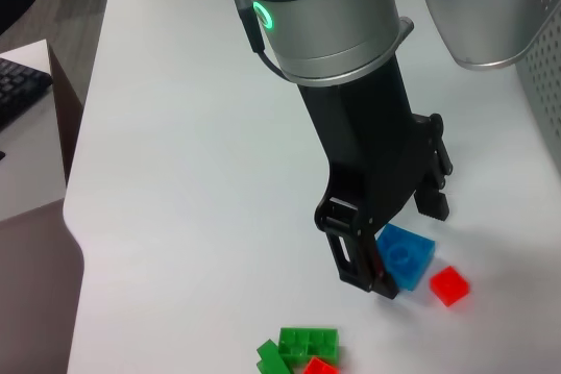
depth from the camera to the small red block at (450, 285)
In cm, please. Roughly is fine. Around 35cm.
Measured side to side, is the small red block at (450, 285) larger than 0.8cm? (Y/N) Y
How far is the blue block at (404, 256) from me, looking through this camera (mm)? About 368mm.
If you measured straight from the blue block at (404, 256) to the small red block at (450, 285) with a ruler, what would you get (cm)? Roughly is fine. Straight line: 3cm.
